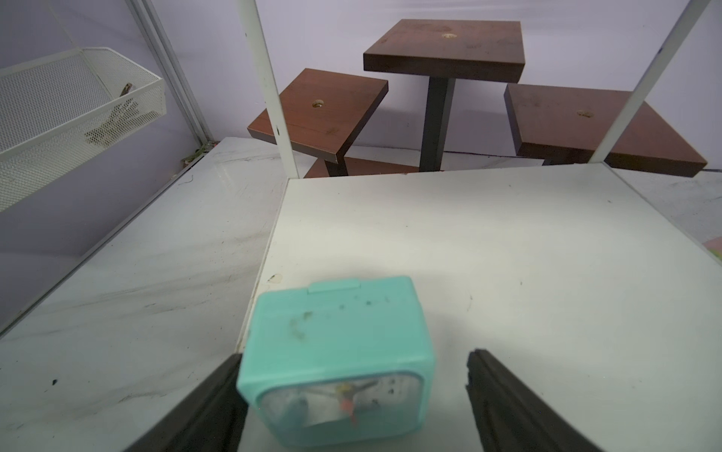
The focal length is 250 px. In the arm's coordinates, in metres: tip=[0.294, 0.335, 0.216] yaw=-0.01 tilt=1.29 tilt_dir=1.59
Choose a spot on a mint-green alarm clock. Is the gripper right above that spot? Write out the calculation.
Mint-green alarm clock: at (337, 372)
Going straight down, the gripper lands at: (358, 365)
Error right in the image ≈ -0.004 m
Error up in the image ≈ -0.010 m
Image right, in the arm's axes = (cos(yaw), sin(yaw)) = (cos(-0.01), sin(-0.01)) = (1.000, -0.010)
Image up, in the arm's axes = (-sin(yaw), cos(yaw)) = (0.010, 1.000)
Move = error right * image right + error up * image up = -0.004 * (1.000, -0.010) + (-0.010) * (0.010, 1.000) = (-0.004, -0.010) m
Target = tip + move = (0.294, 0.335) + (-0.004, -0.010) = (0.290, 0.325) m
Length of the move = sqrt((-0.004)^2 + (-0.010)^2) = 0.011 m
Lined up (within 0.02 m)? 0.011 < 0.02, so yes
